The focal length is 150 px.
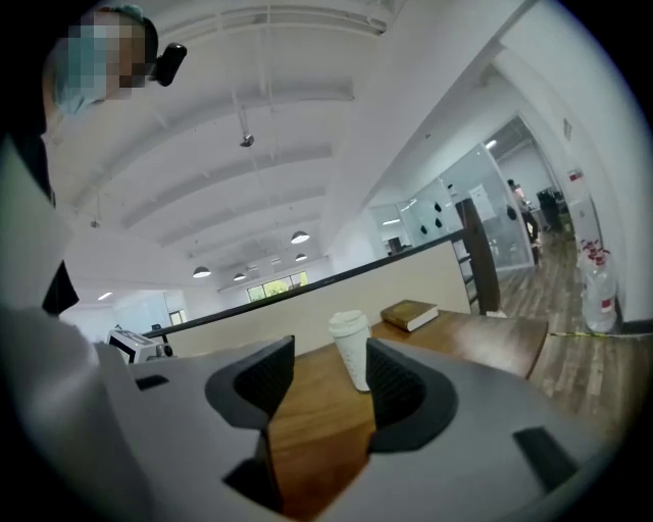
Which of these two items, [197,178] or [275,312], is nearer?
[275,312]

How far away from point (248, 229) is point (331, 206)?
2848 millimetres

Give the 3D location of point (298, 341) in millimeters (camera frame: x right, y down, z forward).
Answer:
(-136, 351, 629)

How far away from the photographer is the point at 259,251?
18.011 ft

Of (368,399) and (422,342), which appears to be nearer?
(368,399)

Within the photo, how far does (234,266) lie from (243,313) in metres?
5.679

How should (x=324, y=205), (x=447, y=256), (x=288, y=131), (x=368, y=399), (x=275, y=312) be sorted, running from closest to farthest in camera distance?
1. (x=368, y=399)
2. (x=275, y=312)
3. (x=447, y=256)
4. (x=288, y=131)
5. (x=324, y=205)

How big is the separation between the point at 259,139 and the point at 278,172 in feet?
3.280

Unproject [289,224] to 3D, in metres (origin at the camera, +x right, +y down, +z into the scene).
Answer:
(-1.478, -1.372, 5.513)

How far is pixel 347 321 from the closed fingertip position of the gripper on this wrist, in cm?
20.9

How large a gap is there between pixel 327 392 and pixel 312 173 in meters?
4.243

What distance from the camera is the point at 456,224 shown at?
2.827 meters

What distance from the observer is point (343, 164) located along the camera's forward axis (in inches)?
116.68

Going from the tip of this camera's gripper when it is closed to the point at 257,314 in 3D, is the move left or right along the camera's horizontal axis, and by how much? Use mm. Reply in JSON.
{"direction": "left", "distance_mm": 307}

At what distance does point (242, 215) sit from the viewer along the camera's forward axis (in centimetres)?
391.4

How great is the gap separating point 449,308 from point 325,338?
30.35 inches

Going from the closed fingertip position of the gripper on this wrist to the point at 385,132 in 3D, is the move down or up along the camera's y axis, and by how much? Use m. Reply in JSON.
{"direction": "up", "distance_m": 1.767}

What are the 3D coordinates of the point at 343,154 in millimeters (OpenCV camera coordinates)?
(295, -2241, 2819)

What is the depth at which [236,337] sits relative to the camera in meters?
0.585

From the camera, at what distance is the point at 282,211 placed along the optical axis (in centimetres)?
469.7

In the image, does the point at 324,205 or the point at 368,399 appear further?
the point at 324,205

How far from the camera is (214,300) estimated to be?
4887 mm

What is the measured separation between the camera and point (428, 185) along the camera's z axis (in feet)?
10.500

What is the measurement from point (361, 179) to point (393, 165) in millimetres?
802

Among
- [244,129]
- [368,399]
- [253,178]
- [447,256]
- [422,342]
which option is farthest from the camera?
[253,178]

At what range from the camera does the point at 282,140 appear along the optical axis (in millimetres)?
2434

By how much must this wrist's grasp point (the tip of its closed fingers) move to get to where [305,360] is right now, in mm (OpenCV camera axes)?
(-88, 345, 448)
